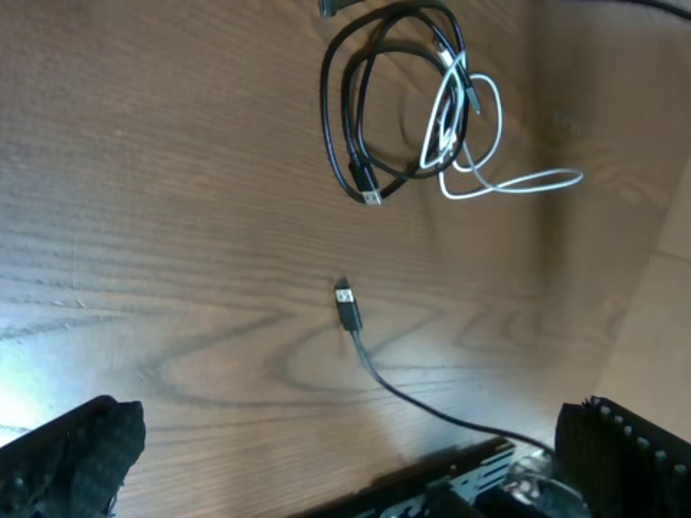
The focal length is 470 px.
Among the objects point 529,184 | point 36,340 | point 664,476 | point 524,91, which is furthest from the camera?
point 529,184

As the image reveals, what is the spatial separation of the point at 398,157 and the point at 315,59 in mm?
104

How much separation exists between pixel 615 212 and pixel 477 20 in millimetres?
456

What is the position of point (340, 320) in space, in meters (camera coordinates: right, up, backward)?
(-0.004, -0.049, -0.377)

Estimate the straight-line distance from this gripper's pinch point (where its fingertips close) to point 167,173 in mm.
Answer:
201

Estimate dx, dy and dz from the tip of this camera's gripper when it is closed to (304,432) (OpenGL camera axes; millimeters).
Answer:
(-35, -112, -299)

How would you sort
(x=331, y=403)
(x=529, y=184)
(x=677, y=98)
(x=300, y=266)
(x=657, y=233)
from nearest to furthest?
1. (x=300, y=266)
2. (x=331, y=403)
3. (x=529, y=184)
4. (x=677, y=98)
5. (x=657, y=233)

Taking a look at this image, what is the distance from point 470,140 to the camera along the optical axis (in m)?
0.412

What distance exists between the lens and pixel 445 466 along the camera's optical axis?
0.573 meters

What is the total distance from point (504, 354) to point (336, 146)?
0.405 metres

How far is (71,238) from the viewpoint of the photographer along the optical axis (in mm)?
233

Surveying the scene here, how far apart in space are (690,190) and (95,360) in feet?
3.125

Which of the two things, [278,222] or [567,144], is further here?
[567,144]

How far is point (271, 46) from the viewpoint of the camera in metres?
0.267

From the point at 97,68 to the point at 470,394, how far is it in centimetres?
51.3

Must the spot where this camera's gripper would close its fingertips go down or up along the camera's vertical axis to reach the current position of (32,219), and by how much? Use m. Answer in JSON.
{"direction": "up", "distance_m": 0.052}

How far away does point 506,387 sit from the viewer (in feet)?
2.093

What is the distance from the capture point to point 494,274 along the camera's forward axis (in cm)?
51.7

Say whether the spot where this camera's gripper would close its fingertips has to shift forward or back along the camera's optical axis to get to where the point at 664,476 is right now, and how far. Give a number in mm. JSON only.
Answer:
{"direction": "back", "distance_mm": 26}

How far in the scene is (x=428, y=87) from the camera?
358 millimetres

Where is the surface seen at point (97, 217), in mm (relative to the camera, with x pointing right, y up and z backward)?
(-125, 21, -237)

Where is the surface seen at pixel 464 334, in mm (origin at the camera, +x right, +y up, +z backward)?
(132, -84, -516)

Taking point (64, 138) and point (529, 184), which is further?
point (529, 184)

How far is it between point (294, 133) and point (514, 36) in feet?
0.790

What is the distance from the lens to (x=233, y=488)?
361 millimetres

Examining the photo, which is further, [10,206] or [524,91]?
[524,91]

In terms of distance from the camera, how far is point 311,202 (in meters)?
0.321
